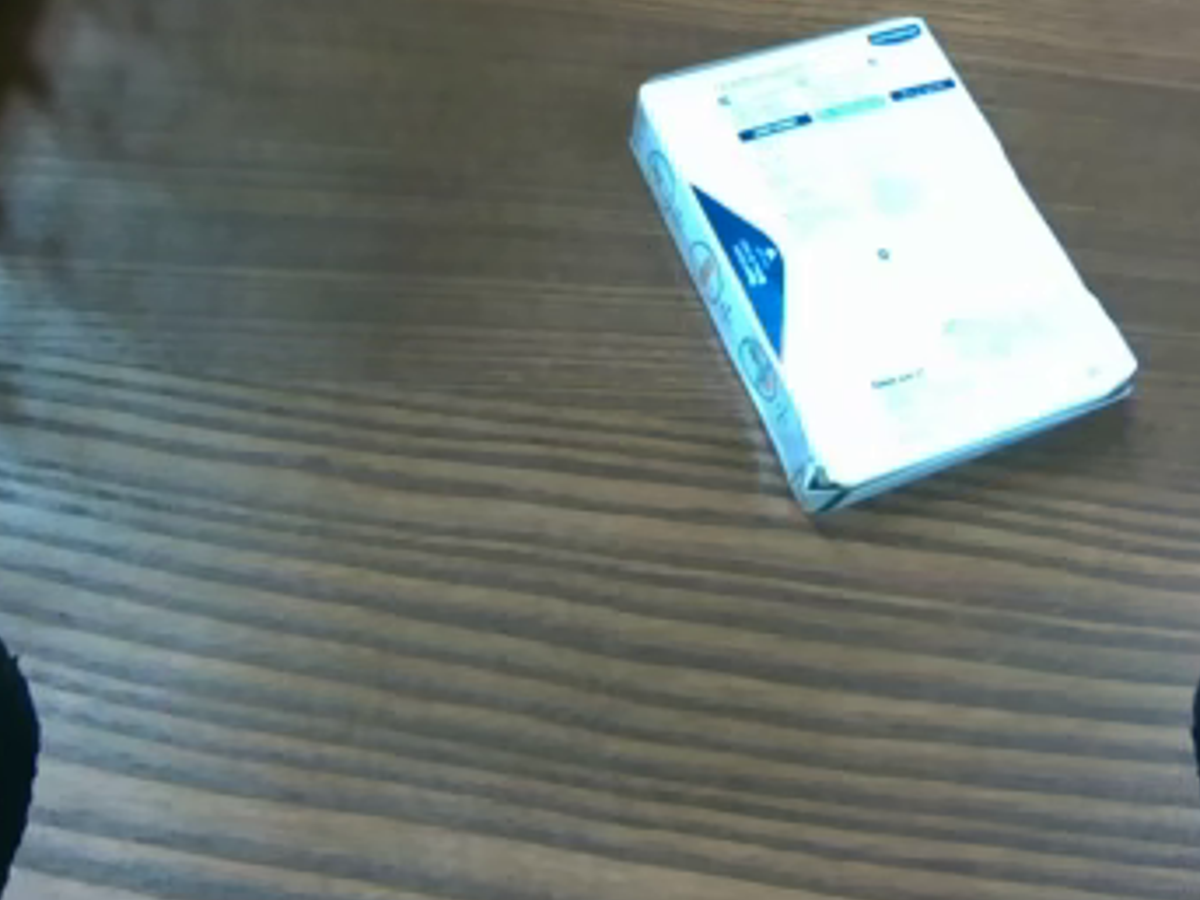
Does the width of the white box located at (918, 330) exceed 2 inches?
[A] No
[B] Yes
B
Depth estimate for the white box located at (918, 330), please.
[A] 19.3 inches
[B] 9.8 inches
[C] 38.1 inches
B
